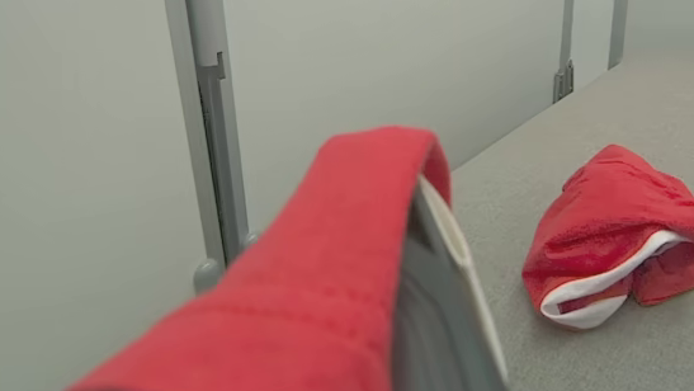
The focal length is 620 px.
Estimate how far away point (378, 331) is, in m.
0.07
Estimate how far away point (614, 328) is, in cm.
46.5
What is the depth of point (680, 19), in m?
1.39
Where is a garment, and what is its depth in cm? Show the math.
Location: (629, 238)
Edge pixels: (540, 314), (686, 187)
Apparent span = √((686 − 540)² + (314 − 187)²) = 194 px
Real span ≈ 15.4 cm
Depth = focal length × real span / apparent span = 620 × 15.4 / 194 = 49.2 cm
